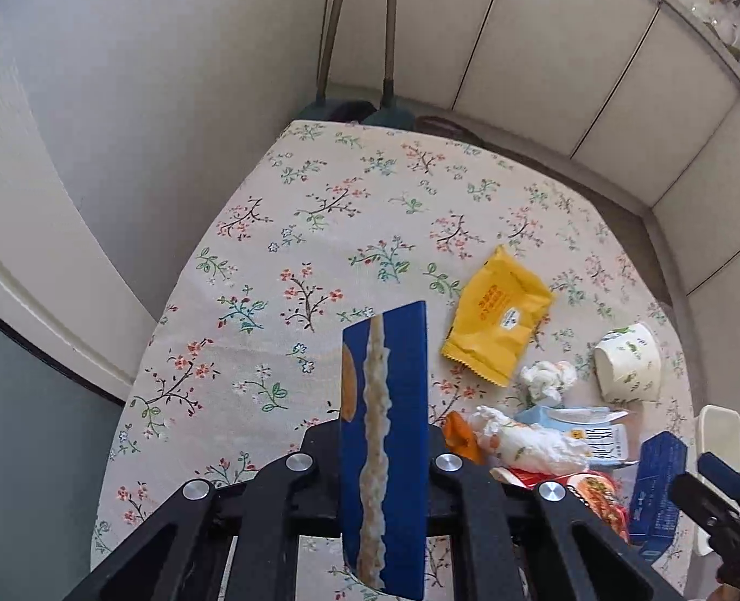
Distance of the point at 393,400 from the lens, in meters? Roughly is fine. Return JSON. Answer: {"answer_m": 0.07}
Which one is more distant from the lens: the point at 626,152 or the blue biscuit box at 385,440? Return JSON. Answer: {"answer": "point at 626,152"}
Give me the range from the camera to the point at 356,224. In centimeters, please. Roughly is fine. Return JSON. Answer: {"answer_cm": 30}
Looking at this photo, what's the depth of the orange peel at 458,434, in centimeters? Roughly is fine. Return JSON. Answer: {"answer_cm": 21}
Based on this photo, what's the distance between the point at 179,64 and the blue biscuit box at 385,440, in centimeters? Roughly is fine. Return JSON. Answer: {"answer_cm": 46}
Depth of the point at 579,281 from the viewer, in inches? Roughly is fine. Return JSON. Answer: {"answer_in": 13}
